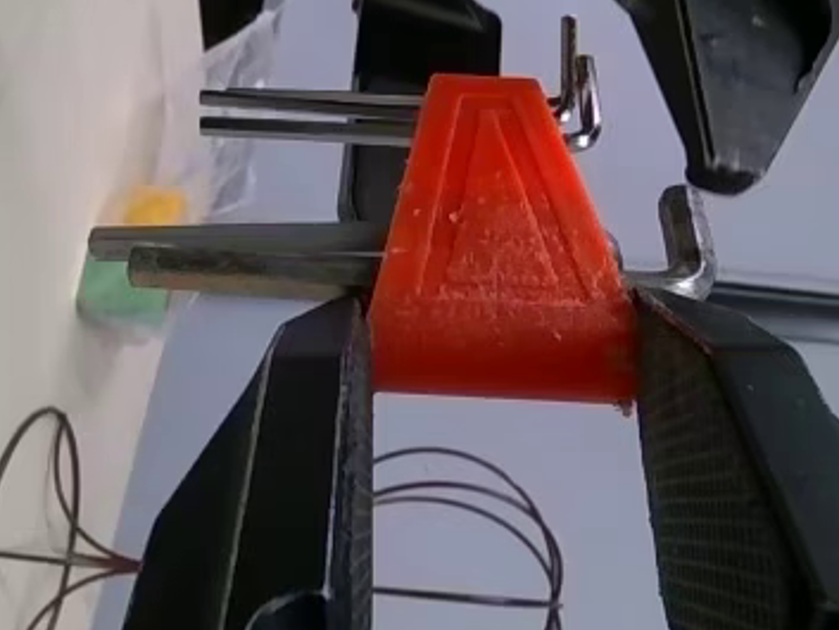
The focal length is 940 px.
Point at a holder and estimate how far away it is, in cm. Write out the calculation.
Pixel: (507, 265)
Endpoints: (390, 231), (611, 243)
Size in pixels = sqrt((611 - 390)^2 + (243 - 231)^2) = 221 px
Real size: about 2.4 cm
Distance from the camera = focal length * real size / size in pixels = 940 * 2.4 / 221 = 10.2 cm
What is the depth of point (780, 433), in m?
0.069
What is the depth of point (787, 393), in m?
0.074
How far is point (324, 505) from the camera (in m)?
0.066
